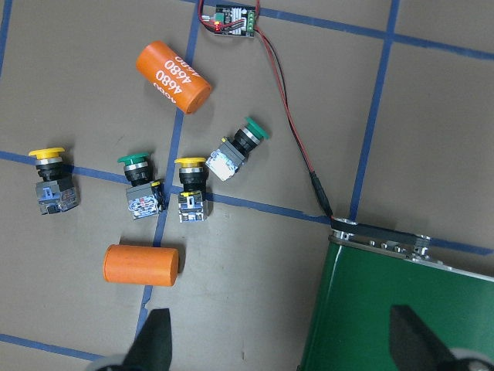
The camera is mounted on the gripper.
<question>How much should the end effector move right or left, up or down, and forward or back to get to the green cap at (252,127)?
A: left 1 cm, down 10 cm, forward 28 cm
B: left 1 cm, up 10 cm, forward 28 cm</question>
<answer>B: left 1 cm, up 10 cm, forward 28 cm</answer>
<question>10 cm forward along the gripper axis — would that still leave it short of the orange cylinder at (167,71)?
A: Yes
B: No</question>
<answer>A: Yes</answer>
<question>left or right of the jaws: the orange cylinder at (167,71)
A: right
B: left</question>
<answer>B: left</answer>
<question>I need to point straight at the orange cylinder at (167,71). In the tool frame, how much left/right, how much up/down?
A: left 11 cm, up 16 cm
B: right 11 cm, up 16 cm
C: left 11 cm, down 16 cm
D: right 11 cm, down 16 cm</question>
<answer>A: left 11 cm, up 16 cm</answer>
